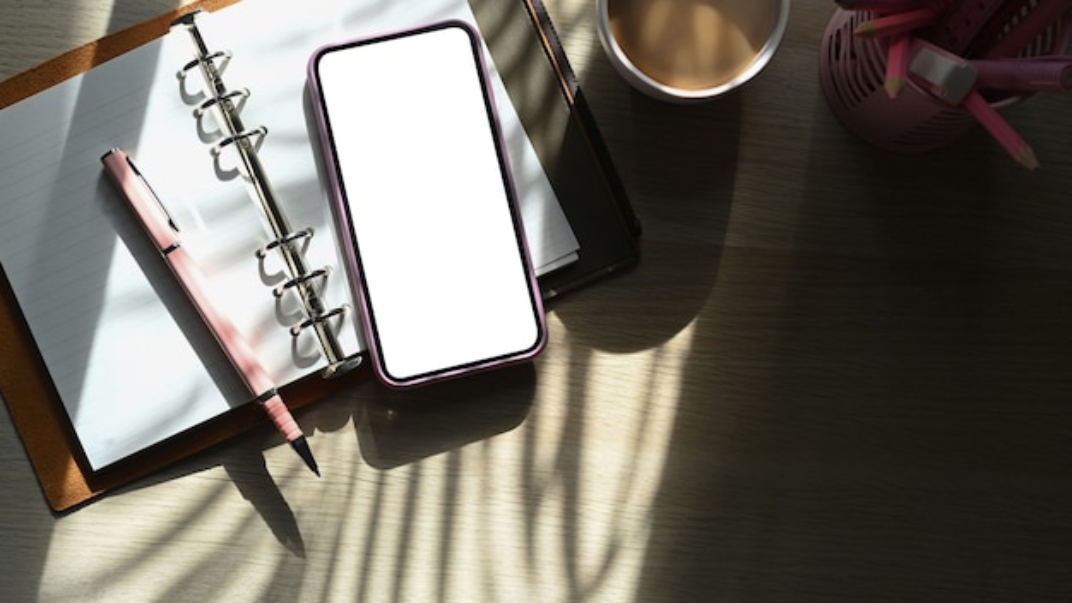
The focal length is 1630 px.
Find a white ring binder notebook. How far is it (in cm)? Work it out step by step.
Location: (266, 199)
Edge pixels: (187, 14), (345, 370)
Apparent size = sqrt((345 - 187)**2 + (370 - 14)**2) = 389 px
True size ~ 16.3 cm
Distance = focal length * true size / apparent size = 1630 * 16.3 / 389 = 68.3 cm
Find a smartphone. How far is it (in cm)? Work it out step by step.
Location: (425, 202)
Edge pixels: (384, 35), (466, 370)
Apparent size = sqrt((466 - 384)**2 + (370 - 35)**2) = 345 px
True size ~ 14.6 cm
Distance = focal length * true size / apparent size = 1630 * 14.6 / 345 = 69.0 cm
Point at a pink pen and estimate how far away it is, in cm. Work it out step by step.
Location: (201, 297)
Edge pixels: (112, 149), (317, 471)
Apparent size = sqrt((317 - 112)**2 + (471 - 149)**2) = 382 px
True size ~ 15.7 cm
Distance = focal length * true size / apparent size = 1630 * 15.7 / 382 = 67.0 cm
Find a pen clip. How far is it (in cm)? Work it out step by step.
Location: (153, 194)
Edge pixels: (127, 156), (177, 232)
Apparent size = sqrt((177 - 127)**2 + (232 - 156)**2) = 91 px
True size ~ 3.8 cm
Distance = focal length * true size / apparent size = 1630 * 3.8 / 91 = 68.1 cm
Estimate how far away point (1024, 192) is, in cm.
72.1
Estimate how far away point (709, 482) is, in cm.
70.1
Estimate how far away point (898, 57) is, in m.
0.625
